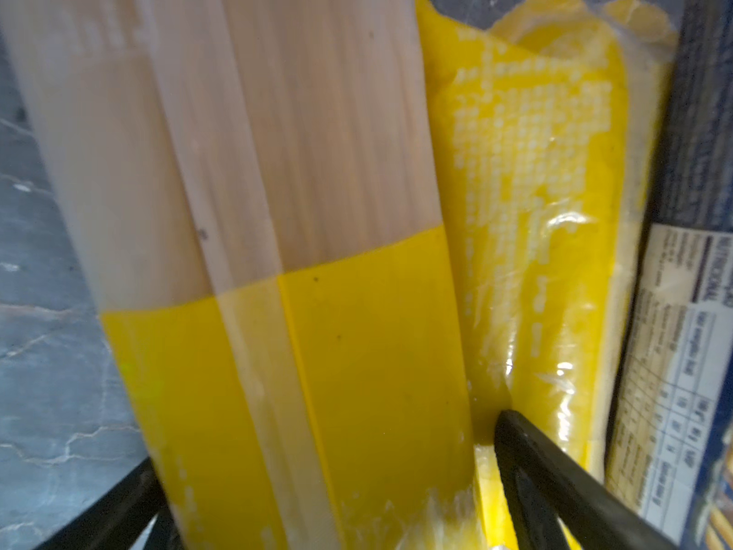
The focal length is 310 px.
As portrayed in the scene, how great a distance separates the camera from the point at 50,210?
7.2 centimetres

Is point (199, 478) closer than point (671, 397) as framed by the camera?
Yes

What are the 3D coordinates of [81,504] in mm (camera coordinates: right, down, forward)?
(-85, 64, 91)

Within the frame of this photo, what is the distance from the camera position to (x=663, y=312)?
8.3 cm

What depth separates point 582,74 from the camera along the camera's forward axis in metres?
0.07

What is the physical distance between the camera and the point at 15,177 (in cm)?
6.8

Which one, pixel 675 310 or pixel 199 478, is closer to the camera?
pixel 199 478

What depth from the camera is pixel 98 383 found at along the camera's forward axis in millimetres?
84

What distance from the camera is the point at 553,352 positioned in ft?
0.28

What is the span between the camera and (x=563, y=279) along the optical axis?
0.08m

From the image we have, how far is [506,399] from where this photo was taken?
88mm

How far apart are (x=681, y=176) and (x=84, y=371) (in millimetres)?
163

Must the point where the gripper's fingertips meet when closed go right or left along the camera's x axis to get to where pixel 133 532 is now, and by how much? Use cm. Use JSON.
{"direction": "left", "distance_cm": 4.3}

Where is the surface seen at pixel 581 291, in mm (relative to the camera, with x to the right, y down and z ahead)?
(56, 4, 83)

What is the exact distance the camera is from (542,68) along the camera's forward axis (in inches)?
2.82

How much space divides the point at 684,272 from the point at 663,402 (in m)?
0.03

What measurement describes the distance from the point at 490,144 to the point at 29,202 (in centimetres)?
11.2

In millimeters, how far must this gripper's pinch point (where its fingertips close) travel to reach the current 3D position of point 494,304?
57

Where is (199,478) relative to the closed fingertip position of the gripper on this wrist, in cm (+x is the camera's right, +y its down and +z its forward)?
(-2.7, -1.1, -3.7)

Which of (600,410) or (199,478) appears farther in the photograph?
(600,410)

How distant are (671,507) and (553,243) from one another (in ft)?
0.24

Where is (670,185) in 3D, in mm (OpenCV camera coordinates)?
(78, -21, 81)
